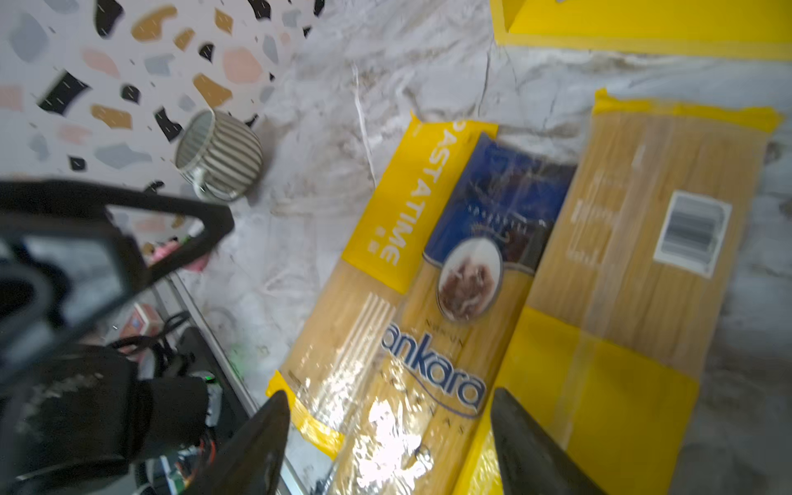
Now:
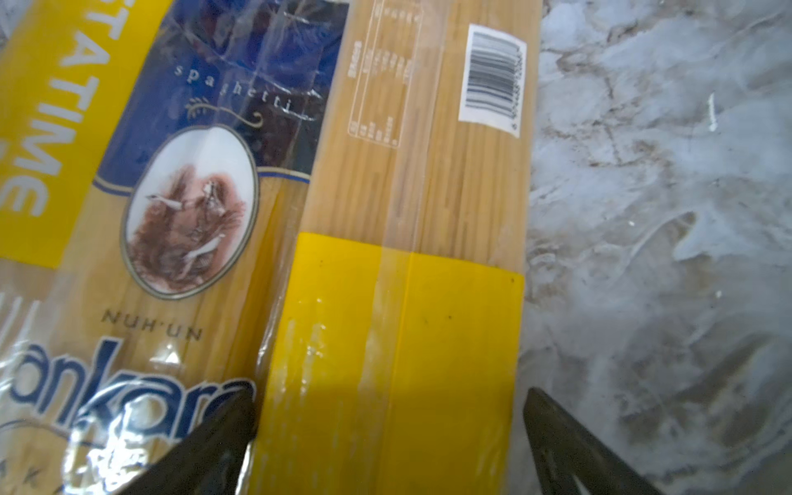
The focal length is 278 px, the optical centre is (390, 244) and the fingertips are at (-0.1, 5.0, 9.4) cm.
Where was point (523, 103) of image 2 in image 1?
[720, 251]
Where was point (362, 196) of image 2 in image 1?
[569, 295]
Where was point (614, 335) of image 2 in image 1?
out of view
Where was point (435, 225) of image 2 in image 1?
[624, 326]
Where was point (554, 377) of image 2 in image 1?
[724, 475]
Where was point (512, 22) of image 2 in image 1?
[718, 189]
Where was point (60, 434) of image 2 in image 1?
[405, 367]
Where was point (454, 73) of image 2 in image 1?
[655, 225]
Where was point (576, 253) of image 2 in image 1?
[771, 381]
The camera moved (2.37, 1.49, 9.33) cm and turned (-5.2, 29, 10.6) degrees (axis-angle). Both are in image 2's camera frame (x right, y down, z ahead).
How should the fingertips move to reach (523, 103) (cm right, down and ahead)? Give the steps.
Same point in image 1: (720, 251)
Lens distortion: small, but non-square pixels can throw off triangulation
Depth ≈ 10.2 cm
Right of the camera ≈ 4.9 cm
Down from the camera ≈ -4.8 cm
From the fingertips = (right, down, depth) - fingertips = (4.9, -4.8, 10.2) - (-0.1, 5.0, 9.4) = (5.0, -9.8, 0.8) cm
Between the fingers? no
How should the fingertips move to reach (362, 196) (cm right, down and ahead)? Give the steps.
Same point in image 1: (569, 295)
Lens distortion: small, but non-square pixels can throw off triangulation
Depth ≈ 9.2 cm
Right of the camera = (x - centre x) * depth / focal length = (362 - 390) * 9.2 / 278 = -0.9 cm
Down from the camera = (y - centre y) * depth / focal length = (196 - 244) * 9.2 / 278 = -1.6 cm
From the fingertips = (right, down, depth) - fingertips = (-0.9, -1.6, 9.2) - (-0.1, 5.0, 9.4) = (-0.8, -6.6, -0.2) cm
Between the fingers? no
